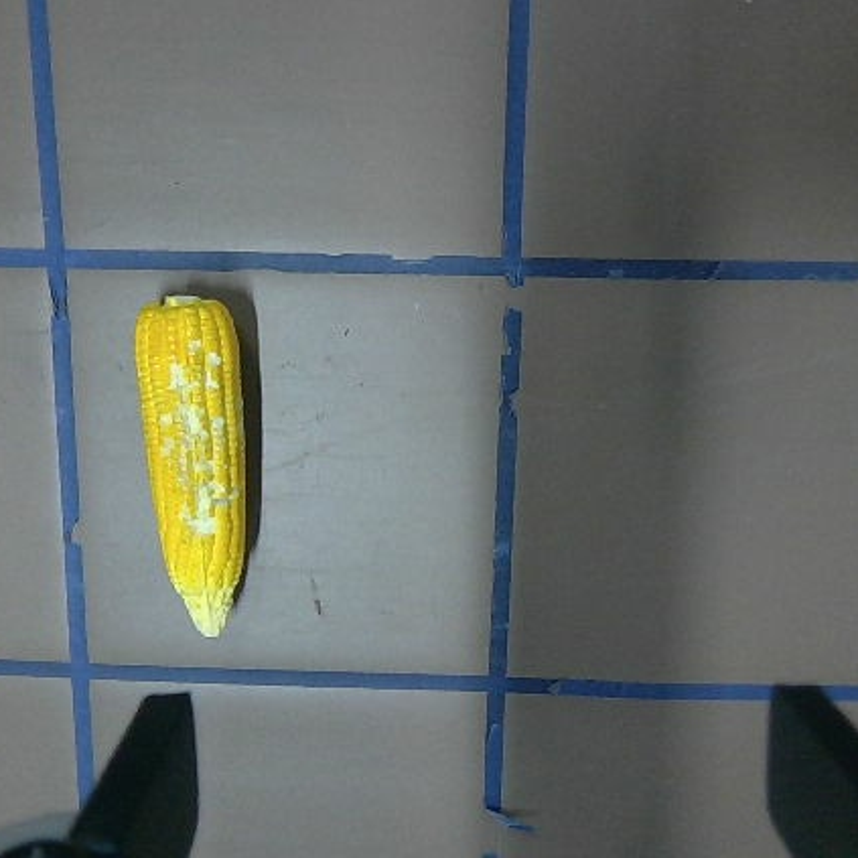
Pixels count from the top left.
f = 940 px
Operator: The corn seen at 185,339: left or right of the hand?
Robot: left
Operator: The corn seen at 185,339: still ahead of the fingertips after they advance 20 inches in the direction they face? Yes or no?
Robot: no
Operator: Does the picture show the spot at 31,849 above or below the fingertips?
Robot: below
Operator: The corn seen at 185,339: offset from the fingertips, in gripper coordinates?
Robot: left 4.6 inches; up 1.6 inches; forward 11.6 inches
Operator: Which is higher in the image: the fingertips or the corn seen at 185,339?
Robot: the corn seen at 185,339
